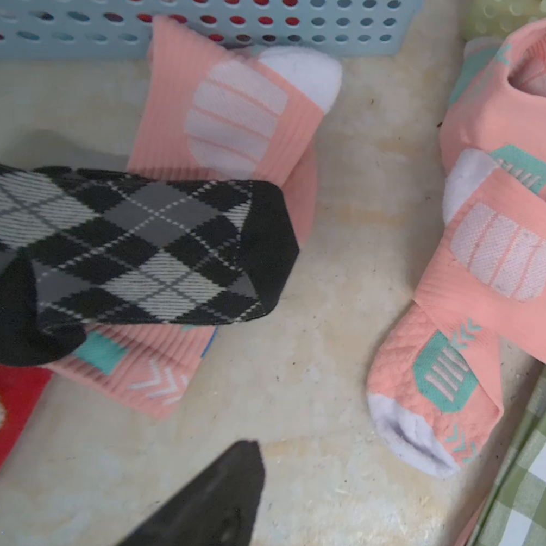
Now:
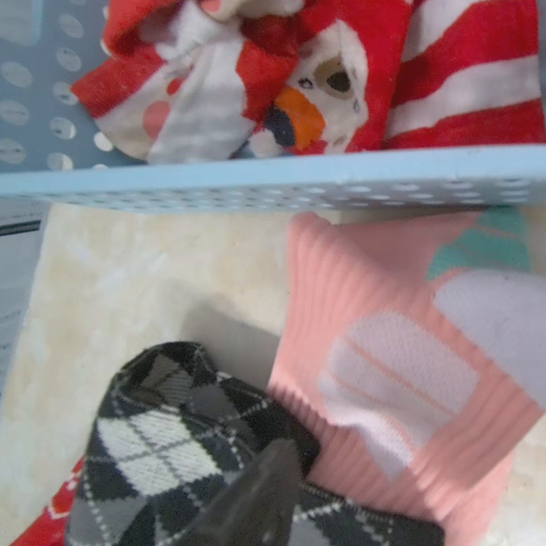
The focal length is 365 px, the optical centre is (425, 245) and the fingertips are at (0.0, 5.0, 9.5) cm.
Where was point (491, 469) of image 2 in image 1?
[302, 153]
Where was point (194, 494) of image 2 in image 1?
[74, 236]
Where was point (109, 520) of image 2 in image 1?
out of view
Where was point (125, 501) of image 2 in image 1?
out of view
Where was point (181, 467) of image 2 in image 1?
[56, 219]
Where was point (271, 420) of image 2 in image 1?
[139, 180]
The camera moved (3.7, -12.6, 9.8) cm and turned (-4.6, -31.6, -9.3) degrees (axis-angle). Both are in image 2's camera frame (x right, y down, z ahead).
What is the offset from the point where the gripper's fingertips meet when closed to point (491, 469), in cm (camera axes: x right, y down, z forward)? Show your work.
In image 1: (302, 153)
Lens distortion: small
Corrected for the turn = (302, 153) rotated by (4.6, 31.6, 9.3) degrees = (527, 120)
Disparity in y = 120 - 469 = -349 px
Pixels from centre = 120 - 245 = -125 px
Depth = (focal length * move down - pixels from centre * move ahead) / disparity = (365 * (-12.6) - (-125) * 9.8) / (-349) = (-4599 - (-1225)) / (-349) = -3374 / (-349) = 9.7 cm
Right of the camera ≈ 1.7 cm
Down from the camera ≈ 5.5 cm
Offset = (right, down, depth) - fingertips = (1.7, 5.5, 9.7) - (0.0, 5.0, 9.5) = (1.7, 0.5, 0.2) cm
Between the fingers? yes
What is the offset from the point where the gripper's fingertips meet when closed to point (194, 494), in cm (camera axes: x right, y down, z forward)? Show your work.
In image 1: (74, 236)
Lens distortion: small
Corrected for the turn = (74, 236) rotated by (4.6, 31.6, 9.3) degrees = (350, 184)
Disparity in y = 184 - 494 = -310 px
Pixels from centre = 184 - 245 = -61 px
Depth = (focal length * move down - pixels from centre * move ahead) / disparity = (365 * (-12.6) - (-61) * 9.8) / (-310) = (-4599 - (-597.8)) / (-310) = -4001.2 / (-310) = 12.9 cm
Right of the camera ≈ -8.2 cm
Down from the camera ≈ 8.2 cm
Offset = (right, down, depth) - fingertips = (-8.2, 8.2, 12.9) - (0.0, 5.0, 9.5) = (-8.2, 3.2, 3.4) cm
Between the fingers? no
